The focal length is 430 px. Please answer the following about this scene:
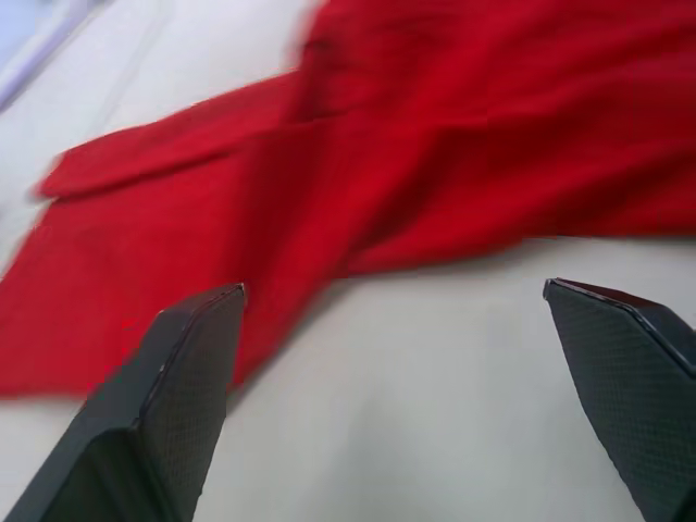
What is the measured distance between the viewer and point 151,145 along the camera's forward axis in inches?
10.30

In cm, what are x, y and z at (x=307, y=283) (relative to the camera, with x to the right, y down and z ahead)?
(-1.5, 0.8, 16.1)

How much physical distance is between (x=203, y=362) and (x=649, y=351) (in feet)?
0.23

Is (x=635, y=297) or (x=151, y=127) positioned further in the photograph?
(x=151, y=127)

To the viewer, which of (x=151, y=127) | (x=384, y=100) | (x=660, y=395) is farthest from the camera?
(x=151, y=127)

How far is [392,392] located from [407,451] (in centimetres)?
1.8

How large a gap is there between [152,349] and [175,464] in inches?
0.67

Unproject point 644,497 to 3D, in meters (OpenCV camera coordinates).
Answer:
(0.047, 0.037, 0.067)

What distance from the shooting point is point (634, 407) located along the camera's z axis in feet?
0.23

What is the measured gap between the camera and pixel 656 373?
6.4cm

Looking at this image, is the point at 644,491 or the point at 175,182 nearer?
the point at 644,491

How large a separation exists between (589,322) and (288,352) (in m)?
0.10

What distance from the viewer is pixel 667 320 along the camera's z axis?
0.07 meters

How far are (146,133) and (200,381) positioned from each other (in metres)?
0.25

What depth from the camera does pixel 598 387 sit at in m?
0.08

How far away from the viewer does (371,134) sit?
0.612 ft

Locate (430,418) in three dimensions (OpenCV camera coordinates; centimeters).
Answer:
(2.3, 4.4, 12.0)

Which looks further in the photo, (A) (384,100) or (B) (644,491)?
(A) (384,100)

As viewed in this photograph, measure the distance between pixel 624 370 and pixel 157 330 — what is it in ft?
0.26

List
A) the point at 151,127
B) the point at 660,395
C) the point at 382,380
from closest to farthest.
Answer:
the point at 660,395
the point at 382,380
the point at 151,127

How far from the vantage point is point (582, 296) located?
8.5cm

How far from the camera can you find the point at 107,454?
0.174 feet

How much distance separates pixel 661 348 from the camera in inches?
2.47
